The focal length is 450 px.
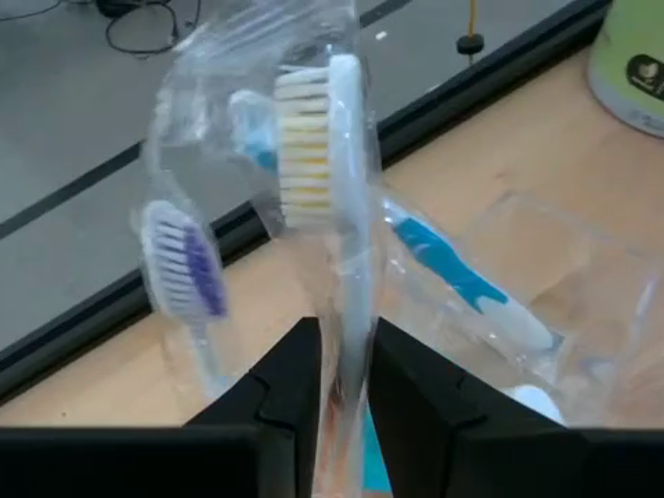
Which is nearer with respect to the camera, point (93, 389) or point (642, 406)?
point (642, 406)

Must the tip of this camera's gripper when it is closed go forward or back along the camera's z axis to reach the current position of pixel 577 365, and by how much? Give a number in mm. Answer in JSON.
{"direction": "forward", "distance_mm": 104}

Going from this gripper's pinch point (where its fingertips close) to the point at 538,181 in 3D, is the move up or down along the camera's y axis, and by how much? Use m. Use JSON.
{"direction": "up", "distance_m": 0.058}

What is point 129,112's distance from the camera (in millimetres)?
1612

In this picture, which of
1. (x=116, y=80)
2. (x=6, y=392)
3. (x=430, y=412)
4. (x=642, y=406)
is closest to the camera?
(x=430, y=412)

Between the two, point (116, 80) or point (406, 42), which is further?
point (116, 80)

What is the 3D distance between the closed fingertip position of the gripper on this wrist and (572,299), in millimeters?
166

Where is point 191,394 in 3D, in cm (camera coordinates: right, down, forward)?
(-7.4, 7.7, 23.0)

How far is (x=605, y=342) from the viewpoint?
0.714 ft

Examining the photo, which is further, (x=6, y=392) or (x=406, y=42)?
(x=406, y=42)

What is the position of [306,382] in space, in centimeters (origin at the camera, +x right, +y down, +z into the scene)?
(-0.4, 2.2, 7.2)

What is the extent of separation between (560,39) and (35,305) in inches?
57.17

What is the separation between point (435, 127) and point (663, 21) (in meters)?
0.115

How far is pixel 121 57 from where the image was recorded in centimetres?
178.0

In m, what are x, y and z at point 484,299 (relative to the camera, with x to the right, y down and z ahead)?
(0.055, 0.018, 0.166)

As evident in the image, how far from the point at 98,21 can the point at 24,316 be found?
1405 mm

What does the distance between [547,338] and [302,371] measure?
0.532 feet

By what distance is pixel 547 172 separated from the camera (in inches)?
10.46

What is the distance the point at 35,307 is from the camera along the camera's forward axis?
49.81 inches

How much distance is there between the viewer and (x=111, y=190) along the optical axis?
143.9 centimetres

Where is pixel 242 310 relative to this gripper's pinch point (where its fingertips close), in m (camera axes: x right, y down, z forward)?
(-0.052, 0.014, 0.138)

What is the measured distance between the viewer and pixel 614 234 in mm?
243

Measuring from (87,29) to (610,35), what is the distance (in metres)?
2.247

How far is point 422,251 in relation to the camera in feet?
0.482

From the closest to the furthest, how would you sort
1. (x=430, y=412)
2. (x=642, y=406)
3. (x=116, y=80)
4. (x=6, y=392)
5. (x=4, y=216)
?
(x=430, y=412)
(x=642, y=406)
(x=6, y=392)
(x=4, y=216)
(x=116, y=80)

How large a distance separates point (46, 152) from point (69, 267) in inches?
21.89

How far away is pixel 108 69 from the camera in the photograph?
5.763 feet
